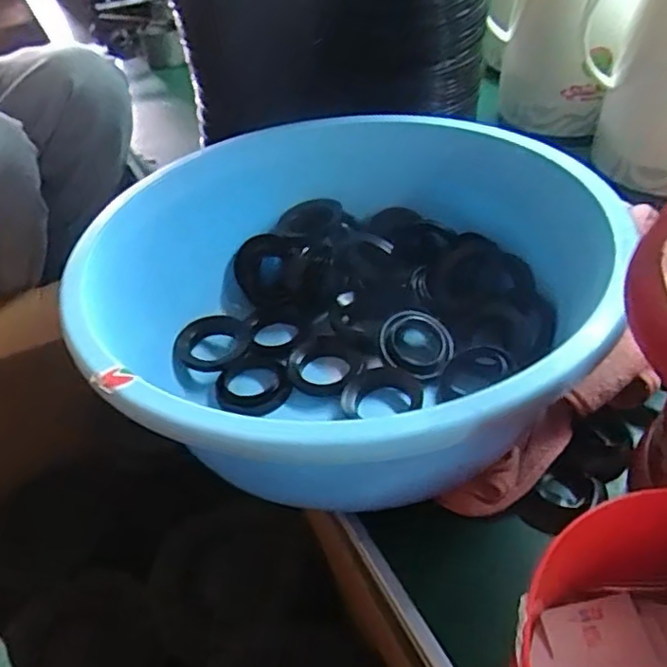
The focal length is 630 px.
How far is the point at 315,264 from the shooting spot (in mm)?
550

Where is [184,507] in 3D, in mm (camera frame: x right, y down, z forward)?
(-153, 179, 646)

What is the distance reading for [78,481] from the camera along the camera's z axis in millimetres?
658

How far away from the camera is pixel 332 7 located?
0.60m

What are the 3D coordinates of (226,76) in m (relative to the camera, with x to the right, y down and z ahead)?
(-0.131, -0.315, 0.771)

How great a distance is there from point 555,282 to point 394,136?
0.19 m

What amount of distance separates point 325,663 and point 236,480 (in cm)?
17.8

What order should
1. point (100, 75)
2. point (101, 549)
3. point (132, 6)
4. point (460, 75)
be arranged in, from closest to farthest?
point (460, 75)
point (101, 549)
point (100, 75)
point (132, 6)

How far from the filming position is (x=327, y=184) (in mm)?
571

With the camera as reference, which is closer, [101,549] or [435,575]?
[435,575]

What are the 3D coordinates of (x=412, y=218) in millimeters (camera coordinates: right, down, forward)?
(71, -103, 562)

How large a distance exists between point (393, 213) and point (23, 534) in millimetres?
494

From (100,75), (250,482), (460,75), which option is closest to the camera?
(250,482)

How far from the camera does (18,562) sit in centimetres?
63.8

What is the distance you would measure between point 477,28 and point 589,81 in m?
0.19

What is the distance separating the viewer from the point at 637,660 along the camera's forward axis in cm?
33.0

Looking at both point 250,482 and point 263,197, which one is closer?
point 250,482

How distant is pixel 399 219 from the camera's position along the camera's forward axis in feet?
1.86

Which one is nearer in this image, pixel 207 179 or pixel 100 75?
pixel 207 179

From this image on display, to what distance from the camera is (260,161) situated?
556 millimetres

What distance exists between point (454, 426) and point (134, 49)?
1070 millimetres

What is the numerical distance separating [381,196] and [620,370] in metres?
0.26

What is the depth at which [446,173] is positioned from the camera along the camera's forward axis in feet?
1.77
